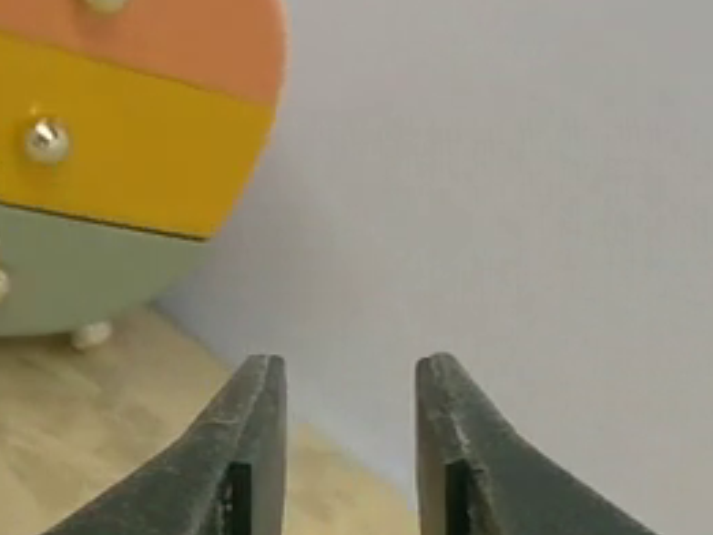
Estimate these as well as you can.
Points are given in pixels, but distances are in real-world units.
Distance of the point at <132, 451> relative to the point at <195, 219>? Somewhere around 0.121 metres.
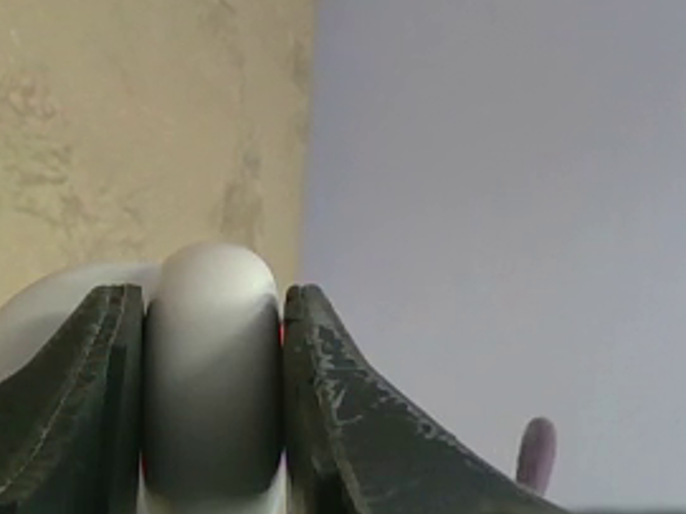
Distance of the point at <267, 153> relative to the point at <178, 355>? Somewhere around 0.642 metres.
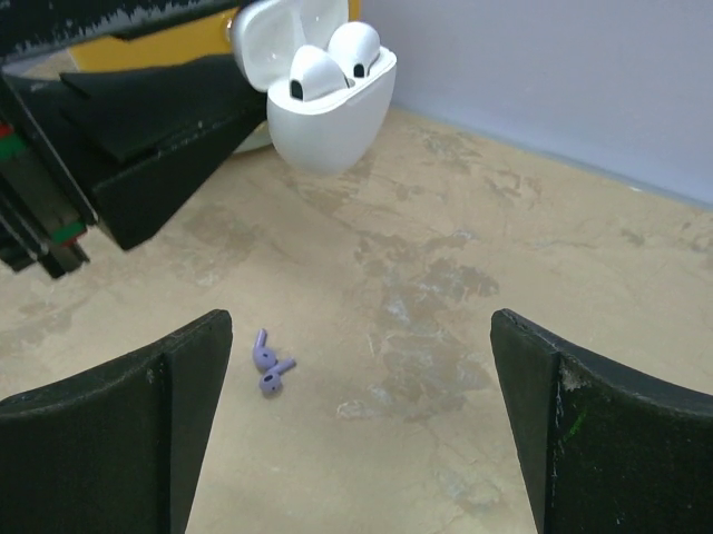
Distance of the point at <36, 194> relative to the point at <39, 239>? Somewhere around 0.012 metres.
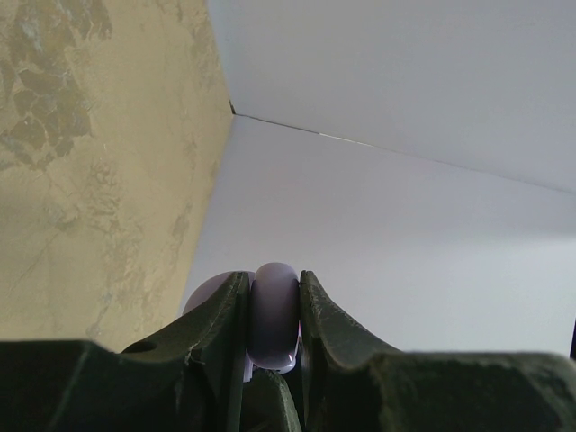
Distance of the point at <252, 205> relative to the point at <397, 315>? Somewhere around 0.419 metres.
